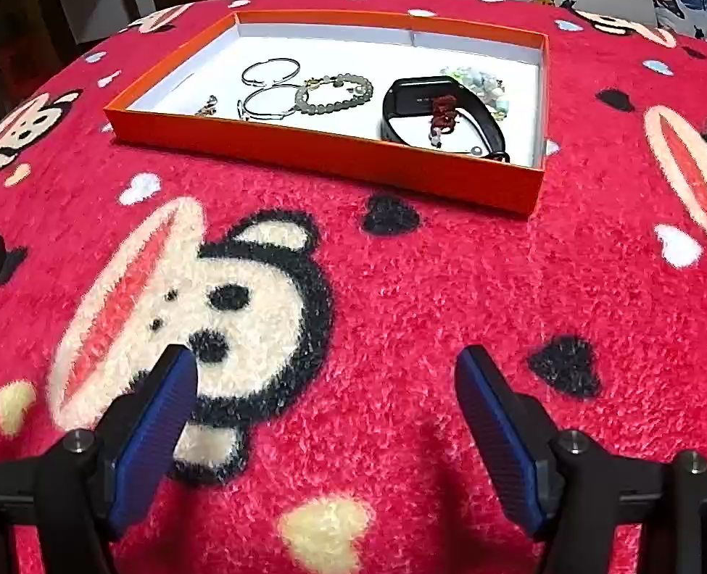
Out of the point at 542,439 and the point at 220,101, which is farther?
the point at 220,101

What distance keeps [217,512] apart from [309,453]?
0.040m

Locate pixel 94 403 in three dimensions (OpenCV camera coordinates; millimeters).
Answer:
(-112, 54, 167)

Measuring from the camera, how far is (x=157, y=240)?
0.226 m

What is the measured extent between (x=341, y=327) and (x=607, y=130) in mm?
234

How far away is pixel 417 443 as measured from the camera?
0.497 feet

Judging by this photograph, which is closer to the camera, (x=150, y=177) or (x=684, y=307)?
(x=684, y=307)

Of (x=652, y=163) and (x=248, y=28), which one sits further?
(x=248, y=28)

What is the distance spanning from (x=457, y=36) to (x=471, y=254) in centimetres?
22.3

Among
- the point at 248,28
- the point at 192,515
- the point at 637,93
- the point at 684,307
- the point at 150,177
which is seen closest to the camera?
the point at 192,515

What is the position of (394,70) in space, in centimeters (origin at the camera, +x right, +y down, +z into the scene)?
(3.4, -16.7, 31.5)

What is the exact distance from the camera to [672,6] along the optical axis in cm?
112.0

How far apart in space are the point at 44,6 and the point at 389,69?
3.097 m

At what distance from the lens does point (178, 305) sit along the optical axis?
0.647 ft

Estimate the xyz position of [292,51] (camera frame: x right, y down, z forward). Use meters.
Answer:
(-0.053, -0.209, 0.354)

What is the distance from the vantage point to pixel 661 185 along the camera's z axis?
22.5 cm

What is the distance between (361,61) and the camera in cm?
32.9

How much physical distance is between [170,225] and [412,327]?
14.5cm

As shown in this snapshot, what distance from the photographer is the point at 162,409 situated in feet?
0.289

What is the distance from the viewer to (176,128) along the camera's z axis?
0.260 metres

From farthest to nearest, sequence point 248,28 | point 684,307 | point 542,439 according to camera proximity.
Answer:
1. point 248,28
2. point 684,307
3. point 542,439

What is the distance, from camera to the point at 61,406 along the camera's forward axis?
16.6 centimetres

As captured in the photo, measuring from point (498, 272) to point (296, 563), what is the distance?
150 mm
